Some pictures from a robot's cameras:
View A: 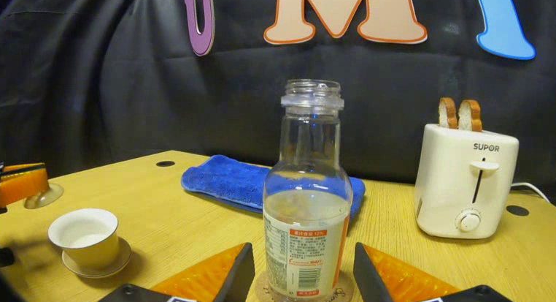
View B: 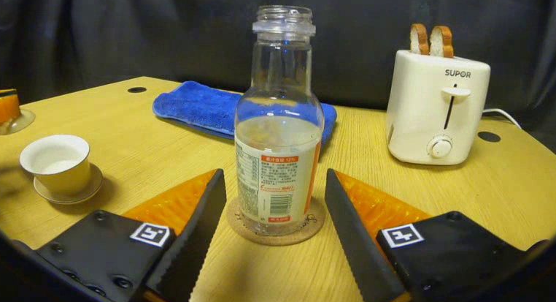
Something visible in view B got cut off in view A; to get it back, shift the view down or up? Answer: down
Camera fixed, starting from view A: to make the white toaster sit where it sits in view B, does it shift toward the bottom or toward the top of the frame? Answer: toward the top
